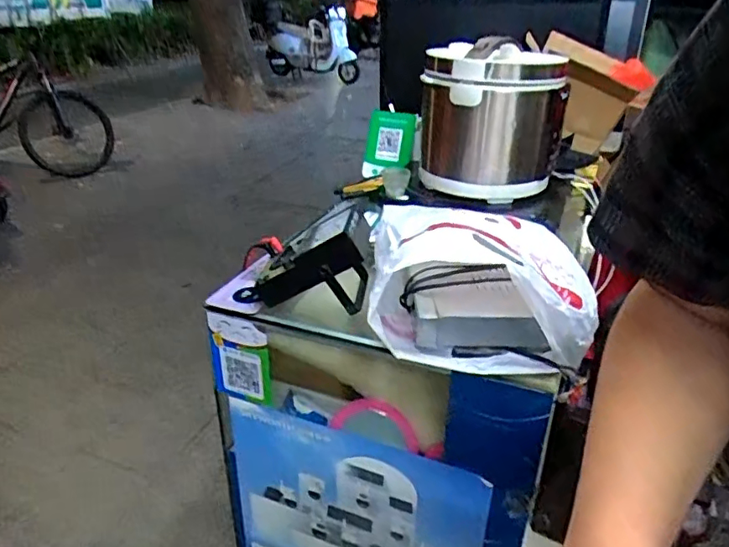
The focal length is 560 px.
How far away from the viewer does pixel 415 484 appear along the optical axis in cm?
81.0

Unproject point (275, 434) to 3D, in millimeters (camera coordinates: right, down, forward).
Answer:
(-140, 253, 877)

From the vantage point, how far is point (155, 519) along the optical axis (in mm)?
1483

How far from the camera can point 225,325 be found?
81.3 cm

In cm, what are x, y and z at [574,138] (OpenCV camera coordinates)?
(45.0, -29.1, 119.7)

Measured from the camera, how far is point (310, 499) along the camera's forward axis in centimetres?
91.4

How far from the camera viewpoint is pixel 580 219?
126.9 cm

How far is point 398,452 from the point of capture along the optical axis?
2.641 ft

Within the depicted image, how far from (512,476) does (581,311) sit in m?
0.24

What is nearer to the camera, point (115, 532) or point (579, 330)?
point (579, 330)

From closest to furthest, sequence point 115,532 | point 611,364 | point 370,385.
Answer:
point 611,364, point 370,385, point 115,532

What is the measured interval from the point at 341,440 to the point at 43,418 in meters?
1.45

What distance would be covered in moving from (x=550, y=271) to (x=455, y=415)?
0.22 meters

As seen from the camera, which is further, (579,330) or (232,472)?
(232,472)

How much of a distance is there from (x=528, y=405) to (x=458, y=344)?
0.11 meters

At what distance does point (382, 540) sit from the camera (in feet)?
2.90

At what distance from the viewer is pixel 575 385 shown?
71.0cm

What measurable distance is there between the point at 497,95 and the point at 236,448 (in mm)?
769

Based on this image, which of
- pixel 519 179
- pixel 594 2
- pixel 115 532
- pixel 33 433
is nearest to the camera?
pixel 519 179

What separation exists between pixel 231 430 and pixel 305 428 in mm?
160

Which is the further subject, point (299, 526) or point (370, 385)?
point (299, 526)

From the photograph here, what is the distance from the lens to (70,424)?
172.8cm

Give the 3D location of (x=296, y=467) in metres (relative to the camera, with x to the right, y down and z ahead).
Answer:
(-0.109, 0.311, 0.892)
